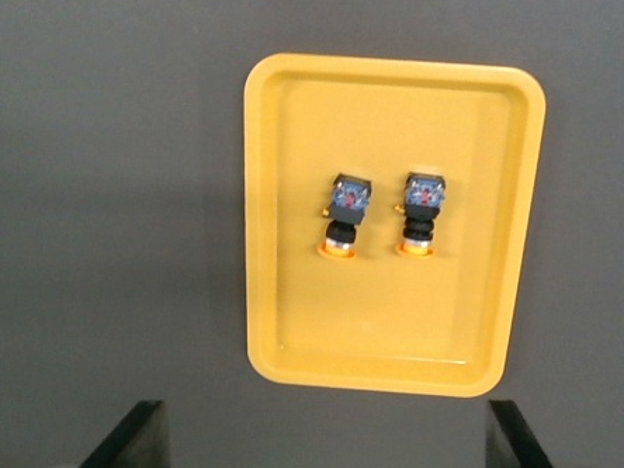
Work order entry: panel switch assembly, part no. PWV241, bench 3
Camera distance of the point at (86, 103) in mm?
541 mm.

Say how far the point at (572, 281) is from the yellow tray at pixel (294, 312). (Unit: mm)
288 mm.

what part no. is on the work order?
PWV241

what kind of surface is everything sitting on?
a plain dark grey surface

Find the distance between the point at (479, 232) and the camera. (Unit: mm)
528 mm.

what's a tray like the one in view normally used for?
holding or carrying items

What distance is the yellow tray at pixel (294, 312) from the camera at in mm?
582 mm.

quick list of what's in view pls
A yellow tray holding two small black parts with blue-tinted ends and orange rims, plus dark gripper fingers at the bottom edge.

